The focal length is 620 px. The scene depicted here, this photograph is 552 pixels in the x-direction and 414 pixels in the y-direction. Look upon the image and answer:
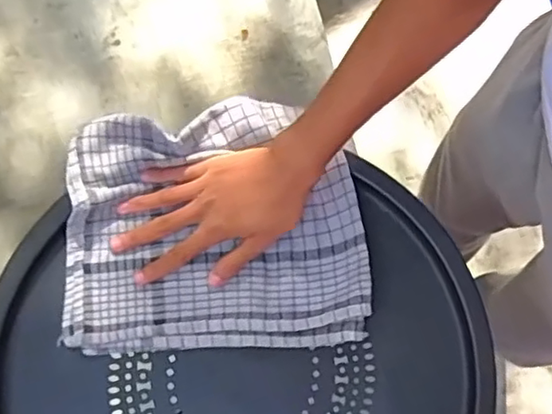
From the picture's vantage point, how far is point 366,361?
564 millimetres

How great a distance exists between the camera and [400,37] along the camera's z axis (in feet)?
1.555

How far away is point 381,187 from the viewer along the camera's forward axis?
1.943 ft

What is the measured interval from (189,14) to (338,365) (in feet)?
2.748

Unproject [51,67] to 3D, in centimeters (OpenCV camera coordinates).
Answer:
(-41.0, -25.6, 117.1)

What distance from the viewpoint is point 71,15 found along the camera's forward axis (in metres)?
1.177

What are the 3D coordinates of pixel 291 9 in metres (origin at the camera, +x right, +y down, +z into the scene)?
(0.030, -0.380, 1.204)

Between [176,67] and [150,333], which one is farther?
[176,67]

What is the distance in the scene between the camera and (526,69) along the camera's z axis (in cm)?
60.2

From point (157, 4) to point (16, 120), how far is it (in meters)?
0.336

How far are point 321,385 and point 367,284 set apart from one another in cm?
10.1

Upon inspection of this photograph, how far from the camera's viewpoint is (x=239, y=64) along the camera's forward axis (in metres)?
1.171

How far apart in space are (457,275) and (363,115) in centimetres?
18.8

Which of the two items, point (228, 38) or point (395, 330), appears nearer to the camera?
point (395, 330)

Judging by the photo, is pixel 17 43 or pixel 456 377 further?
pixel 17 43

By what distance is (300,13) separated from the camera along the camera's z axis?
1205 mm

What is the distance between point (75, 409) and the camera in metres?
0.551

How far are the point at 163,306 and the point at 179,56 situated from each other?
0.705 m

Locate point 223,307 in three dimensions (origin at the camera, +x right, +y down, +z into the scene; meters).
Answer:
(-0.048, 0.092, 0.570)

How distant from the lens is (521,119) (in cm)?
61.9

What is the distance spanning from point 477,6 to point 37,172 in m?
0.878
